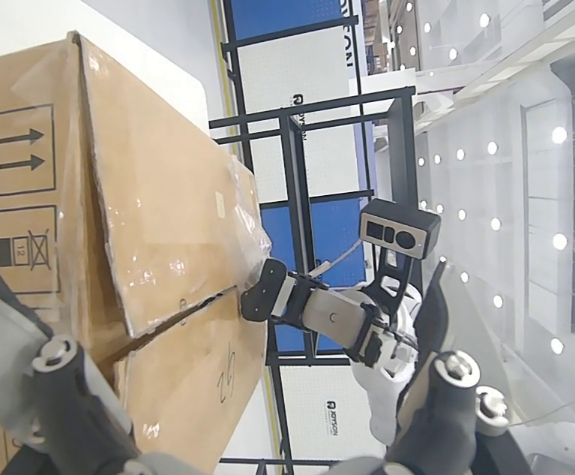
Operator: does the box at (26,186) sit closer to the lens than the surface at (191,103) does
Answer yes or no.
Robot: Yes.
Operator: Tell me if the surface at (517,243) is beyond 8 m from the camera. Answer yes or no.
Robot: No.
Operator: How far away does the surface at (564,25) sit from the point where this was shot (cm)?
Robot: 353 cm.
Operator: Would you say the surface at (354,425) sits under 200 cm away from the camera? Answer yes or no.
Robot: No.
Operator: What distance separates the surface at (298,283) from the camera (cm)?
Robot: 33 cm.
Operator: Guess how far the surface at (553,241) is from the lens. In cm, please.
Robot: 443 cm.
